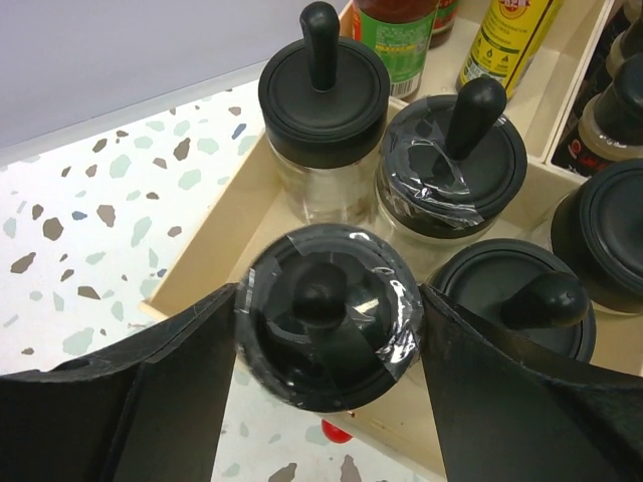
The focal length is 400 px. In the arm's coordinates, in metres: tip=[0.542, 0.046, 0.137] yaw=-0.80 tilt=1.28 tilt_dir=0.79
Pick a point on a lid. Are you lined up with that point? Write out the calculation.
Lid: pixel (325, 85)
Where the gripper would land if lowered vertically: (325, 294)
Error right in the image ≈ -0.001 m
Error up in the image ≈ 0.094 m
Image right, in the arm's axes = (cos(yaw), sin(yaw)) = (cos(-0.80), sin(-0.80)) = (0.697, -0.717)
Image up, in the arm's axes = (-sin(yaw), cos(yaw)) = (0.717, 0.697)
Move = error right · image right + error up · image up = -0.001 · (0.697, -0.717) + 0.094 · (0.717, 0.697) = (0.067, 0.066) m
Target = tip + move = (0.542, 0.046) + (0.067, 0.066) = (0.609, 0.112) m
Length of the move = √(0.067² + 0.066²) = 0.094 m
Lined up (within 0.02 m)? 0.094 ≥ 0.02, so no
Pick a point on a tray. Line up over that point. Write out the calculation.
Tray: pixel (251, 215)
Where the gripper would land if lowered vertically: (325, 294)
Error right in the image ≈ -0.056 m
Error up in the image ≈ 0.079 m
Image right, in the arm's axes = (cos(yaw), sin(yaw)) = (cos(-0.80), sin(-0.80)) = (0.697, -0.717)
Image up, in the arm's axes = (-sin(yaw), cos(yaw)) = (0.717, 0.697)
Move = error right · image right + error up · image up = -0.056 · (0.697, -0.717) + 0.079 · (0.717, 0.697) = (0.018, 0.095) m
Target = tip + move = (0.542, 0.046) + (0.018, 0.095) = (0.560, 0.141) m
Length of the move = √(0.018² + 0.095²) = 0.097 m
Already lined up (within 0.02 m)? 0.097 ≥ 0.02, so no
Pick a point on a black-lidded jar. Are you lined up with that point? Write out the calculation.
Black-lidded jar: pixel (593, 230)
Where the gripper would land if lowered vertically: (325, 294)
Error right in the image ≈ 0.106 m
Error up in the image ≈ 0.026 m
Image right, in the arm's axes = (cos(yaw), sin(yaw)) = (cos(-0.80), sin(-0.80)) = (0.697, -0.717)
Image up, in the arm's axes = (-sin(yaw), cos(yaw)) = (0.717, 0.697)
Move = error right · image right + error up · image up = 0.106 · (0.697, -0.717) + 0.026 · (0.717, 0.697) = (0.093, -0.058) m
Target = tip + move = (0.542, 0.046) + (0.093, -0.058) = (0.635, -0.012) m
Length of the move = √(0.093² + (-0.058)²) = 0.110 m
Lined up (within 0.02 m)? 0.110 ≥ 0.02, so no
